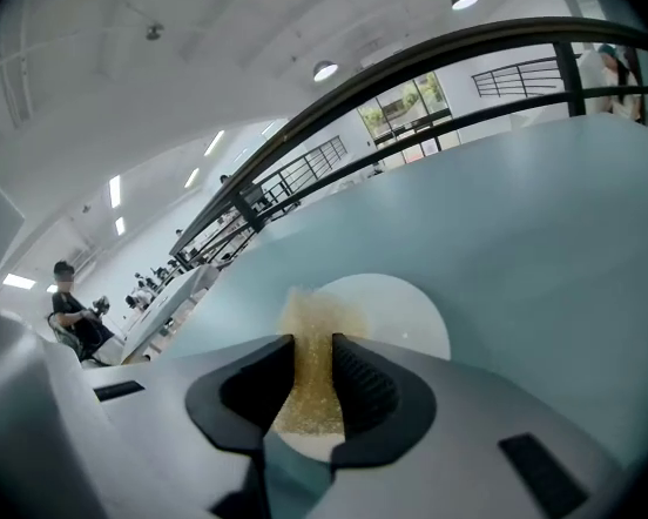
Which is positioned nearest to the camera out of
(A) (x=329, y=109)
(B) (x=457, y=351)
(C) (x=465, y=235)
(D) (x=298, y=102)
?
(B) (x=457, y=351)

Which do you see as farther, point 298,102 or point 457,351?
point 298,102

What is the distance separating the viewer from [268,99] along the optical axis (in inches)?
113.05

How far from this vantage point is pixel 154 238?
4.31 m

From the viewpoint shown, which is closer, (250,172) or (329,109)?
(329,109)

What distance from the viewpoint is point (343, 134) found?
5505 mm

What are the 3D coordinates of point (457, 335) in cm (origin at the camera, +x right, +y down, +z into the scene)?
(10.1, 5.8, 11.3)

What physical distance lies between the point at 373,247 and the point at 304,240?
186 millimetres

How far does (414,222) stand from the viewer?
235 millimetres

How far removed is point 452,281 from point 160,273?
21.528ft

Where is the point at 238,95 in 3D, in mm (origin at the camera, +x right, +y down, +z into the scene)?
(-1512, -2973, 2270)

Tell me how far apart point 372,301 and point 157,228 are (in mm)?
6952

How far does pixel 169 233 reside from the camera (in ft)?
15.37

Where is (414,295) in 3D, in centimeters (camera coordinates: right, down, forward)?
(7.5, 3.0, 13.8)

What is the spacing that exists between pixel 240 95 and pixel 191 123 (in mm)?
1235

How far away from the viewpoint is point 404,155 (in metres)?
5.50

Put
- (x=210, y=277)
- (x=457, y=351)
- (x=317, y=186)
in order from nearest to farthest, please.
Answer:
(x=457, y=351)
(x=317, y=186)
(x=210, y=277)

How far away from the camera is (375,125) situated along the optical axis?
17.233 feet

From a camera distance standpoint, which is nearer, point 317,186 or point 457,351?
point 457,351

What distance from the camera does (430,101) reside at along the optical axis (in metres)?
4.10

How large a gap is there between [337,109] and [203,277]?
123.1cm

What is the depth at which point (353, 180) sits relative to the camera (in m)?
5.53

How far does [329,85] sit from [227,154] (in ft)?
12.76
